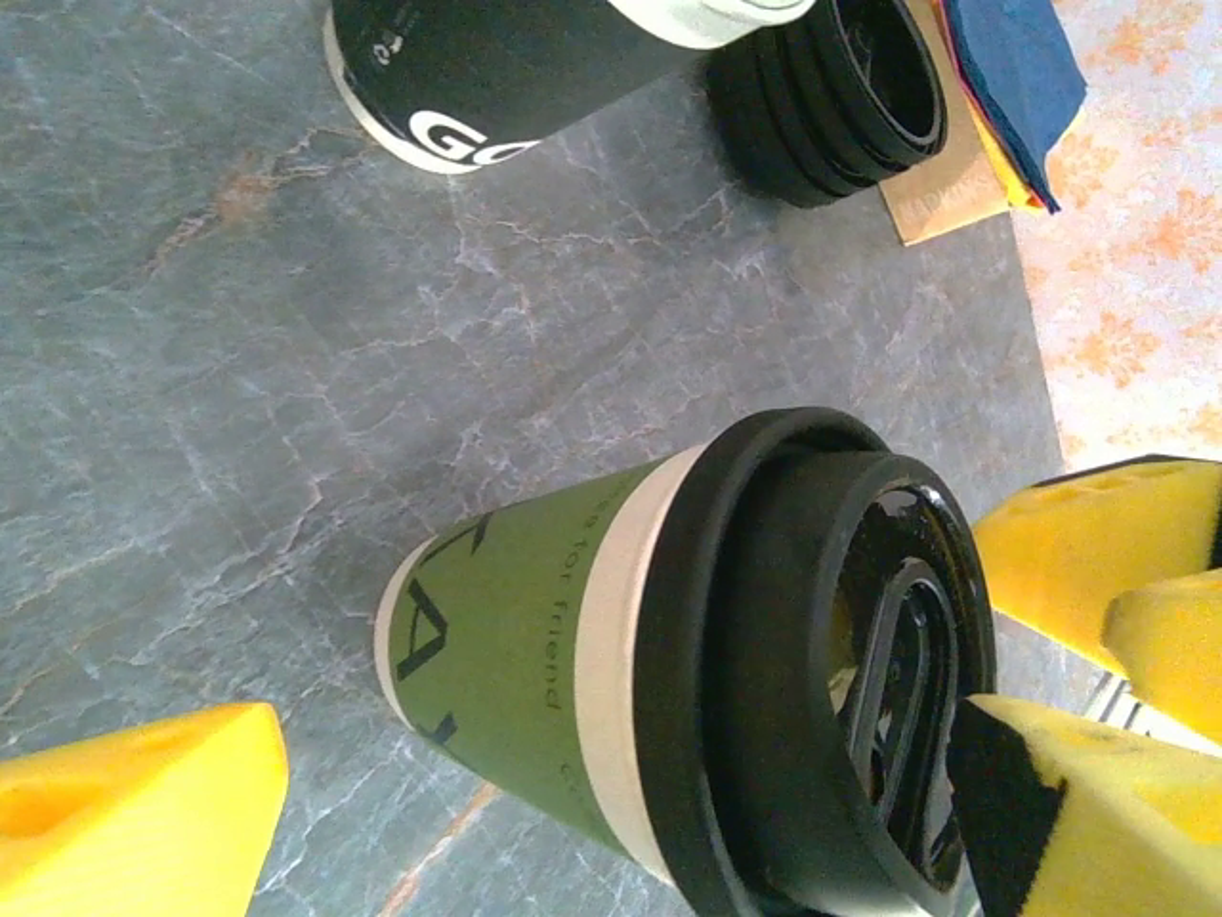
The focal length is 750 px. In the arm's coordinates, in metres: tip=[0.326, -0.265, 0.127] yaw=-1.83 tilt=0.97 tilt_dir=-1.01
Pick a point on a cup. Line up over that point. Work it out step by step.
Cup: pixel (711, 650)
Where the gripper would land: (277, 681)
Gap right in the picture ≈ 0.014 m
Gap up in the picture ≈ 0.011 m
Picture right, in the arm's axes = (cos(yaw), sin(yaw)) = (cos(-1.83), sin(-1.83)) = (-0.256, -0.967)
Picture up, in the arm's axes = (-sin(yaw), cos(yaw)) = (0.967, -0.256)
Move = gap right × picture right + gap up × picture up = 0.014 × (-0.256, -0.967) + 0.011 × (0.967, -0.256) = (0.007, -0.016) m
Goal = tip + move = (0.326, -0.265) + (0.007, -0.016) = (0.333, -0.281) m
Distance to move = √(0.007² + (-0.016)²) = 0.017 m
Lined up already (within 0.02 m)? 0.017 < 0.02, so yes
